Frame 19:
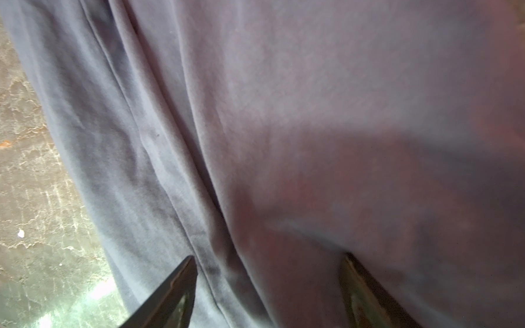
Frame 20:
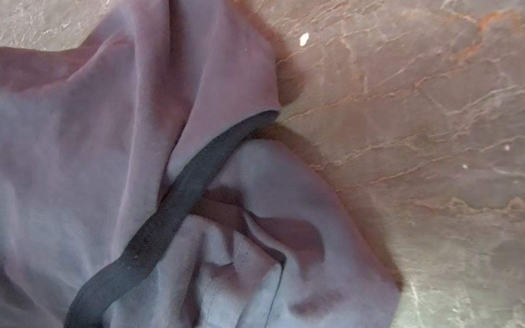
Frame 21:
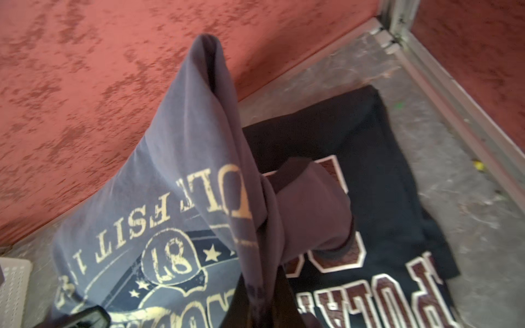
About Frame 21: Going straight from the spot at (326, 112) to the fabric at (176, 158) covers 185 mm.
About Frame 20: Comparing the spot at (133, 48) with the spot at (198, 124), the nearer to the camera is the spot at (198, 124).
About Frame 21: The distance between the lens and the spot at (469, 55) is 216 mm.
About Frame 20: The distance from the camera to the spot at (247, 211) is 175 mm.
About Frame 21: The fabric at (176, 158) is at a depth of 94 mm.
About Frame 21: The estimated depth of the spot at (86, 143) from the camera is 318 mm.
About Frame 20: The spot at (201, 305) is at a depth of 158 mm.
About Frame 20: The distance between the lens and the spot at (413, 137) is 157 mm.
